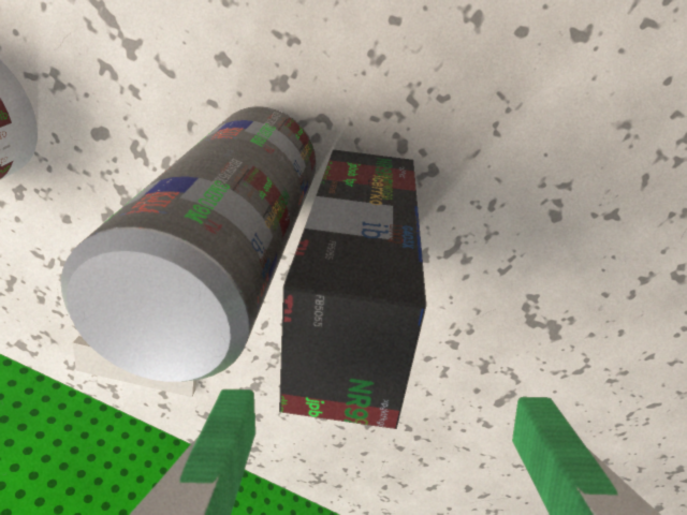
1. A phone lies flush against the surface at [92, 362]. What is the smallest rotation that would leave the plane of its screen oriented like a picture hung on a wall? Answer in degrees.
90
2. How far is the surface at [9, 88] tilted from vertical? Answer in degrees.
1
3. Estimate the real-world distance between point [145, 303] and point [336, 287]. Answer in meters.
0.052
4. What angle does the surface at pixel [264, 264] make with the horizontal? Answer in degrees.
90
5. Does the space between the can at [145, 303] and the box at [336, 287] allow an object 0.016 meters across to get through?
no
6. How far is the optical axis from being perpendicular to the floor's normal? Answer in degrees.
58
